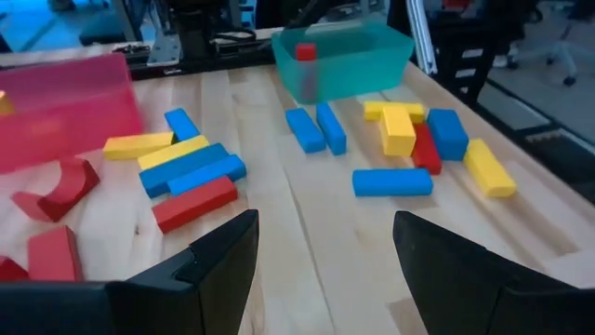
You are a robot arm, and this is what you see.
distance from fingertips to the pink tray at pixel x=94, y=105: 13.2 inches.
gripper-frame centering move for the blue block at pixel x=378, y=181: Right 2.6 inches, down 2.2 inches.
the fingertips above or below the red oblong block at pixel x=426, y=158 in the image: Below.
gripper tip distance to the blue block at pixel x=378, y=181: 7.7 inches.
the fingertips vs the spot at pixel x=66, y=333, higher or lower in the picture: Higher.
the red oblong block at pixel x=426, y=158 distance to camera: 12.4 inches.
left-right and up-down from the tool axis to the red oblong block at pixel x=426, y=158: Right 4.8 inches, down 1.6 inches.
